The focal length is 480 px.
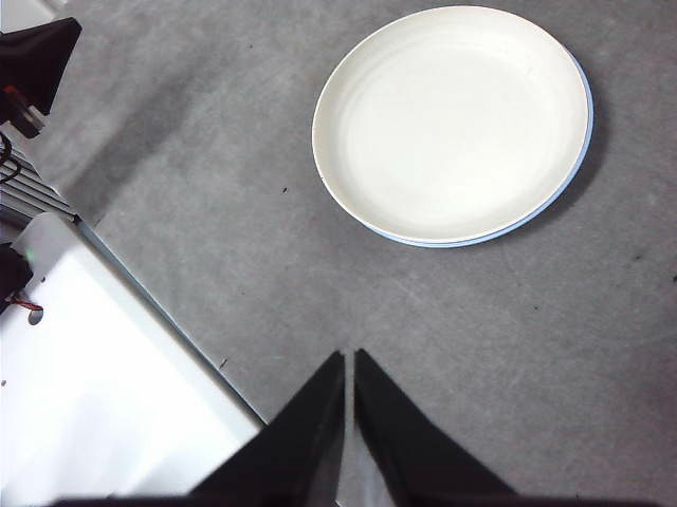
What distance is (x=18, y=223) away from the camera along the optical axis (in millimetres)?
530

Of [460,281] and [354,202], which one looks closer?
[460,281]

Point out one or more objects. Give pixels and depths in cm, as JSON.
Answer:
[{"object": "blue plate", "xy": [584, 128], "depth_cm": 32.6}, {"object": "white plate", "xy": [451, 120], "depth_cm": 38.6}, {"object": "desk", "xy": [529, 348], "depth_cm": 31.6}]

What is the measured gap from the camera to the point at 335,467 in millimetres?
105

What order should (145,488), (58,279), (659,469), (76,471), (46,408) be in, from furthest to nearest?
1. (58,279)
2. (46,408)
3. (76,471)
4. (145,488)
5. (659,469)

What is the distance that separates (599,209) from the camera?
0.330 metres

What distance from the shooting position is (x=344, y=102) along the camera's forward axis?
411 millimetres

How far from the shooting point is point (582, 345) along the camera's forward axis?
306 mm

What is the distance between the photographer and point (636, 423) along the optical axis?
0.932 feet

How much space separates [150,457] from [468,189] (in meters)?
0.324

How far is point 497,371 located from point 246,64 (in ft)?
1.252

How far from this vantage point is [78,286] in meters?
0.463

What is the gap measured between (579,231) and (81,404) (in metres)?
0.425

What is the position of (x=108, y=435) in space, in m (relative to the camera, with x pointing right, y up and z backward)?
(-0.197, -0.153, -0.397)

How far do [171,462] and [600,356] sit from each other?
31.7 centimetres

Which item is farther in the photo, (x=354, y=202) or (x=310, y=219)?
(x=310, y=219)

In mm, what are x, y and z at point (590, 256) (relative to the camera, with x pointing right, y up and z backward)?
(164, -3, -322)

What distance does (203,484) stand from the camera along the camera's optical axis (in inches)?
2.74
